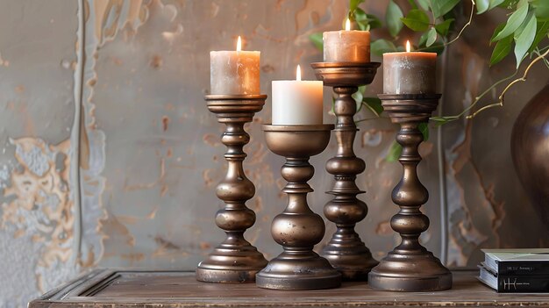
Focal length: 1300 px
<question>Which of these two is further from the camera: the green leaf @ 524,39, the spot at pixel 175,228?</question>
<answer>the spot at pixel 175,228</answer>
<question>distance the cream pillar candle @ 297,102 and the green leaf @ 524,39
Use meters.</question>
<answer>0.333 meters</answer>
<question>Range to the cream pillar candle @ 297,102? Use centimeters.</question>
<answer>186.8 centimeters</answer>
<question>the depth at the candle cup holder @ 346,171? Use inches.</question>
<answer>78.3 inches</answer>
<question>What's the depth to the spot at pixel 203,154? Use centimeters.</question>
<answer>220.5 centimeters</answer>
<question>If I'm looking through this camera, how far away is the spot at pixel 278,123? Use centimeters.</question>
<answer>187.6 centimeters</answer>
